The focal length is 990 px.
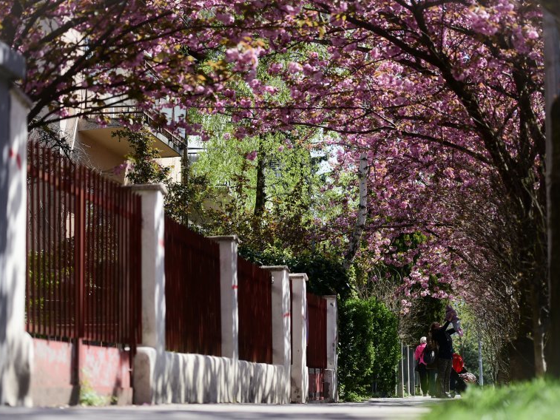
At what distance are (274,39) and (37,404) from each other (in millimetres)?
6967

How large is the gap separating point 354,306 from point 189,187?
21.6 feet

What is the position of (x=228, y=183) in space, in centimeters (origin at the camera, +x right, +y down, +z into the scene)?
(-203, -103, 3870)

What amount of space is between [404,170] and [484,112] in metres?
7.54

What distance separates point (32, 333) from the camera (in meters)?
8.03

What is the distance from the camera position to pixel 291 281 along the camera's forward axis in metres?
19.2

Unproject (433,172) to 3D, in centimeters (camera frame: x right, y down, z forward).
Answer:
(320, -78, 2056)

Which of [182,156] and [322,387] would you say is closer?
[322,387]

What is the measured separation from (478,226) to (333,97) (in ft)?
14.9

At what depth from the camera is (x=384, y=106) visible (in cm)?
1729

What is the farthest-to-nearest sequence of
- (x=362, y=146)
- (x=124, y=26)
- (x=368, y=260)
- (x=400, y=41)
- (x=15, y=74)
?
(x=368, y=260) → (x=362, y=146) → (x=400, y=41) → (x=124, y=26) → (x=15, y=74)

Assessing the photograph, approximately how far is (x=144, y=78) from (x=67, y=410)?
19.0 ft

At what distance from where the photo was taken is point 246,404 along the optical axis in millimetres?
12557

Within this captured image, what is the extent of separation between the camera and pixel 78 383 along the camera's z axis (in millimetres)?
8588

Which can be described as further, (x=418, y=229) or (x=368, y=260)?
(x=368, y=260)

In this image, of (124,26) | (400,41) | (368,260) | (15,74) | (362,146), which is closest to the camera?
(15,74)

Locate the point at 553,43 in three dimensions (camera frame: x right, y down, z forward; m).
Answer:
(2.82, -1.72, 10.12)

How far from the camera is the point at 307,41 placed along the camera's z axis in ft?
47.3

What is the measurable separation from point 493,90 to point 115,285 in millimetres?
9701

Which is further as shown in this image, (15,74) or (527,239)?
(527,239)

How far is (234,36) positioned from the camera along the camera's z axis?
12035 mm

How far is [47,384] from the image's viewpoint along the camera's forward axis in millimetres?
7979

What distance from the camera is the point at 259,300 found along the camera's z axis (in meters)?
16.2
